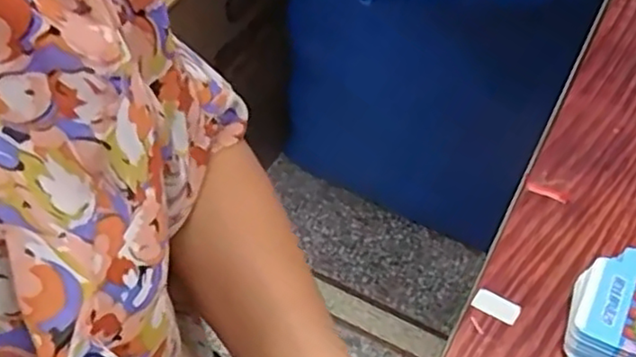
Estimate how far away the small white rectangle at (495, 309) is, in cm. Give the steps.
Opposite edges: (473, 295), (518, 318)
Real span ≈ 3.5 cm
Span in pixels = √((518 - 473)² + (318 - 295)²) = 51 px
Focal length ≈ 660 px
Distance from the camera = focal length · real span / span in pixels = 660 · 3.5 / 51 = 45.3 cm
